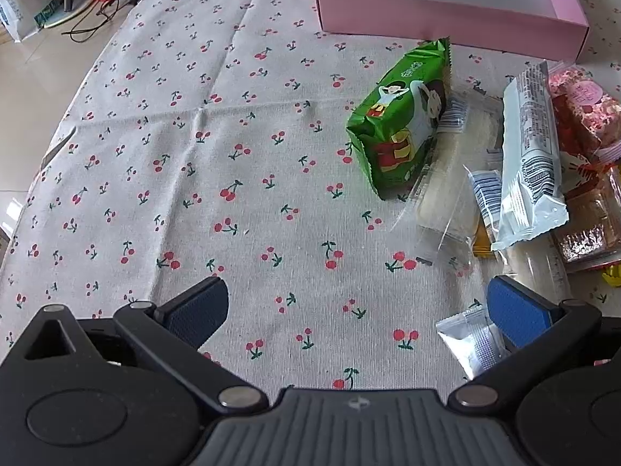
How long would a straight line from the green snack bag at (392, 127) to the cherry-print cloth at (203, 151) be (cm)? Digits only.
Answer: 16
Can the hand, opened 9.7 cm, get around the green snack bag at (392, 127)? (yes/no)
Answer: Yes
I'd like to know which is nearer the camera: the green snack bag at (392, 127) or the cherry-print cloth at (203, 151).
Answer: green snack bag
